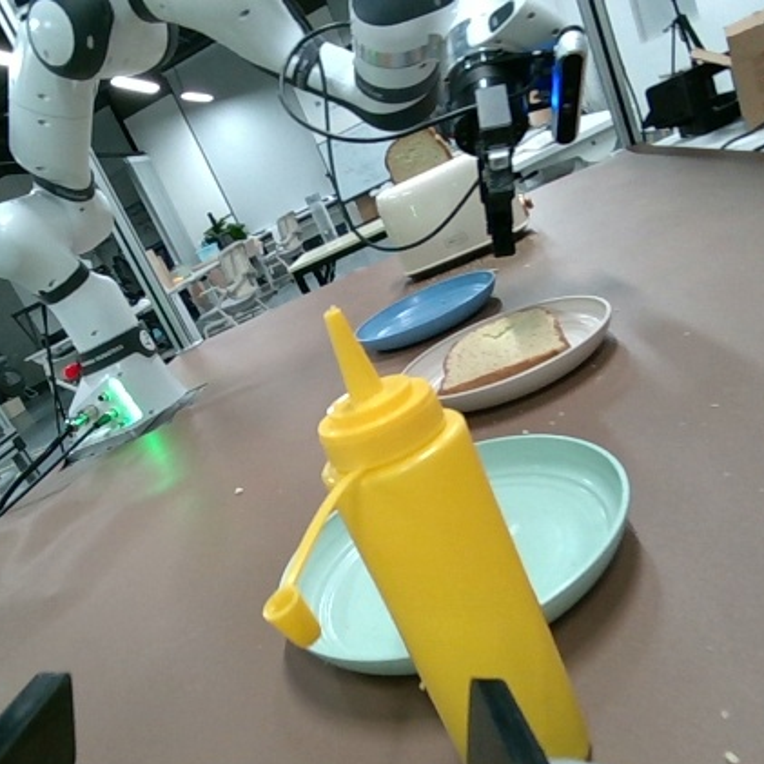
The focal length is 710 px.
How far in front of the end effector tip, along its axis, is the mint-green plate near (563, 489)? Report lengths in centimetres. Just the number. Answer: 23.4
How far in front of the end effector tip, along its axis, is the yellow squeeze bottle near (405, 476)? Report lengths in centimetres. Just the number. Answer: 3.9
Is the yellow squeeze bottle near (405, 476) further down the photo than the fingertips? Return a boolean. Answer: false
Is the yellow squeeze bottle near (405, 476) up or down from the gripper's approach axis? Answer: up
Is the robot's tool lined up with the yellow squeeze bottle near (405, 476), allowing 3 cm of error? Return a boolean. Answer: false
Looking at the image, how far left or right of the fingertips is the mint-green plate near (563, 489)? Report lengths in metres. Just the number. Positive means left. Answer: -0.148
